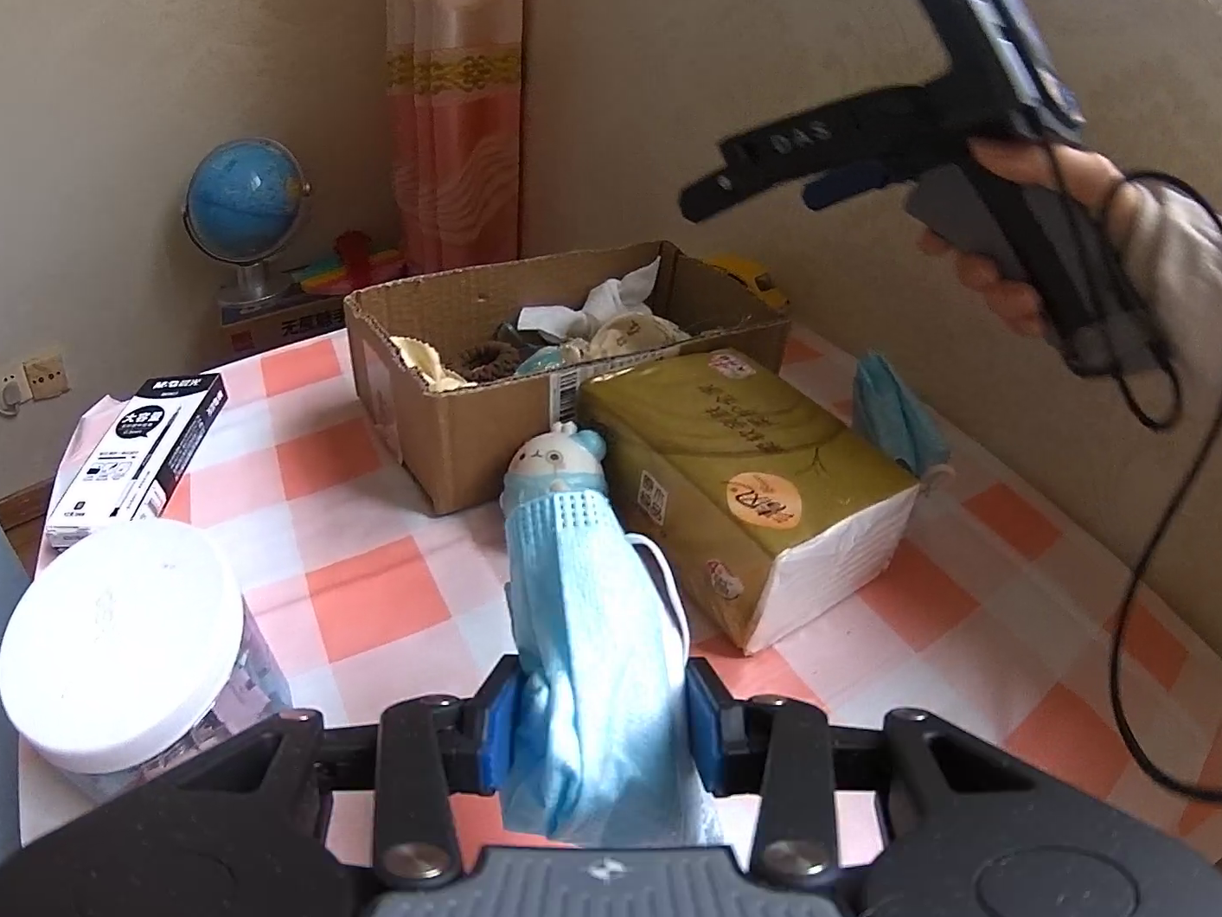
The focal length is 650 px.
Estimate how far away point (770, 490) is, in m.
0.240
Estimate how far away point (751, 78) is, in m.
0.452
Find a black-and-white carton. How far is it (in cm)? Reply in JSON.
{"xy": [143, 448], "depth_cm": 30.6}
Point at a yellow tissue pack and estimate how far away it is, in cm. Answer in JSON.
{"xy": [744, 474], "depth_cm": 24.6}
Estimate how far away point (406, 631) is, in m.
0.256
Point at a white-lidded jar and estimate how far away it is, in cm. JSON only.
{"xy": [117, 638], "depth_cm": 15.7}
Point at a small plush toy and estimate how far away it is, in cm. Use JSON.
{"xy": [558, 461], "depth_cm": 26.8}
